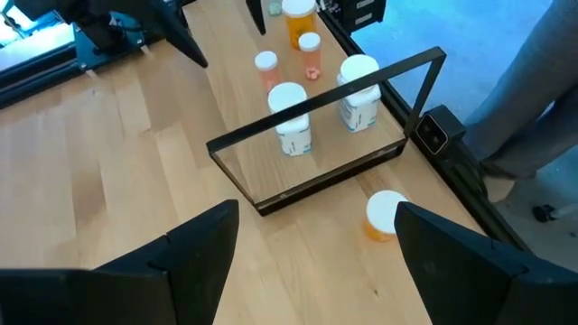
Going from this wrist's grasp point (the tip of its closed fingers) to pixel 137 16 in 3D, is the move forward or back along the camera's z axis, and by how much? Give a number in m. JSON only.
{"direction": "forward", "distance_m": 0.077}

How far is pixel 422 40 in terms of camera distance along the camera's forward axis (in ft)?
4.943

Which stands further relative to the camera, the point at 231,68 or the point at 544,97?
the point at 544,97

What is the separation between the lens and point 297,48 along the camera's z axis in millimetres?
431

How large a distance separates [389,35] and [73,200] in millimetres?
1584

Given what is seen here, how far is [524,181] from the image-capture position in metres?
1.140

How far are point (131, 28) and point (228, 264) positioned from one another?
1.922ft

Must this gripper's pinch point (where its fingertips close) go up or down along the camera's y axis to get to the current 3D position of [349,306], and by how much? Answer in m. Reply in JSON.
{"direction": "down", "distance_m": 0.137}

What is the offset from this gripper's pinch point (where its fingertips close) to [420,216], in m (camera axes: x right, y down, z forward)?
(0.029, -0.003, -0.020)

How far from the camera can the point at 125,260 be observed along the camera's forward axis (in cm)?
6.3

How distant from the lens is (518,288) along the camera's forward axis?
0.180 feet

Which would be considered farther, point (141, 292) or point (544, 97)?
point (544, 97)

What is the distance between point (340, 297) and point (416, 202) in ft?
0.482

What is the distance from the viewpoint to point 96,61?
1.699ft

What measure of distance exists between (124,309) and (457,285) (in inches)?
2.88

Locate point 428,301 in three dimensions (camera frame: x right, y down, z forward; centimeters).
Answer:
(4.0, 4.0, 8.5)

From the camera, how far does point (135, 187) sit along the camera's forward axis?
42.4cm

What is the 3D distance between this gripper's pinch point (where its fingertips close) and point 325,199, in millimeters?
272

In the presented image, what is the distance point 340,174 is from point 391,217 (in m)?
0.095

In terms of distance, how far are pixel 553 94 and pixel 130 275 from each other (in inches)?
37.84

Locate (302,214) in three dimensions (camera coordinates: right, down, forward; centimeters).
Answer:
(1.5, 6.2, 37.4)

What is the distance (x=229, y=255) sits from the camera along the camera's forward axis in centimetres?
9.8

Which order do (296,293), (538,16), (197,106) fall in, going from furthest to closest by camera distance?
1. (538,16)
2. (197,106)
3. (296,293)

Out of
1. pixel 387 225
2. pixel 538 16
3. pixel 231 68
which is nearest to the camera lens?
pixel 387 225

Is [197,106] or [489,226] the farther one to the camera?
[197,106]

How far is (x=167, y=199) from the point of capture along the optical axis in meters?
0.408

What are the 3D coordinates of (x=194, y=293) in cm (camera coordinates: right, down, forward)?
(-2.4, 3.2, 7.2)
